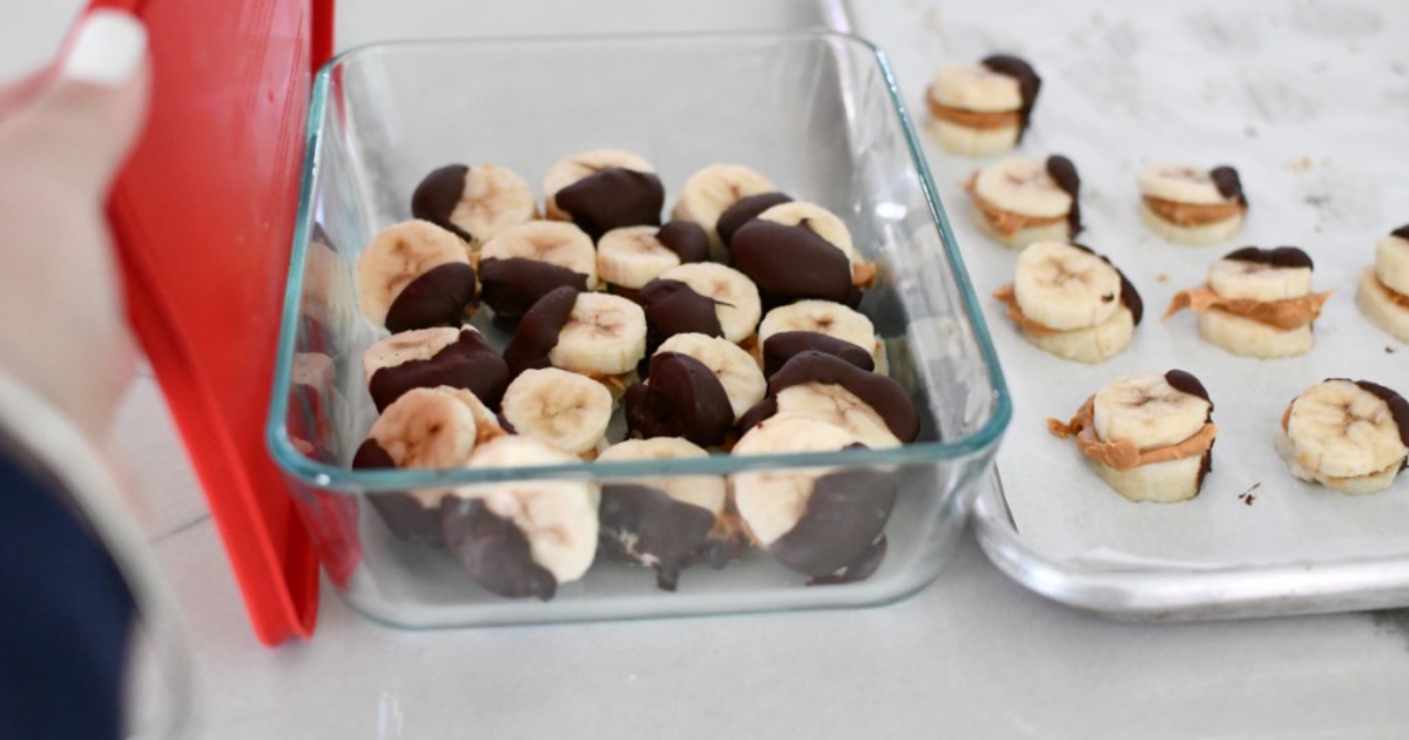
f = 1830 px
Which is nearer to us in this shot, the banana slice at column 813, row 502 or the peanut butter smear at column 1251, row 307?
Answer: I'd say the banana slice.
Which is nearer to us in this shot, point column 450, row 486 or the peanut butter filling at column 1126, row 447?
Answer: I'd say point column 450, row 486.
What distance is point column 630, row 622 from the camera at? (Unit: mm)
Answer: Close to 408mm.
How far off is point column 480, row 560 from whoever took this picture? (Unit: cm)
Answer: Estimated at 38.3cm.
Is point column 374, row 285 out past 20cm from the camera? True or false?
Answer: true
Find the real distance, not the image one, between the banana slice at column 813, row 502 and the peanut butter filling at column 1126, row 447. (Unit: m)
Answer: Roughly 0.094m in a straight line.
